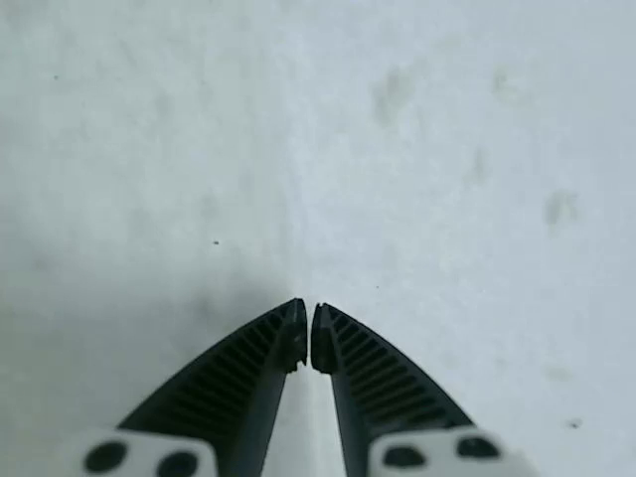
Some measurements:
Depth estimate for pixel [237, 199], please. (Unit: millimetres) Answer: 136 millimetres
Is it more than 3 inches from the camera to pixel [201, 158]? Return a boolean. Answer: true
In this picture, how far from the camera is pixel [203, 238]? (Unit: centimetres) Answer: 13.3 centimetres
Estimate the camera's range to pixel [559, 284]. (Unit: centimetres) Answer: 16.7 centimetres
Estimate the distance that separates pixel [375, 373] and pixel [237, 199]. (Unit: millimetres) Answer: 68 millimetres
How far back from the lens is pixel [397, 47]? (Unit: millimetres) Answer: 155 millimetres
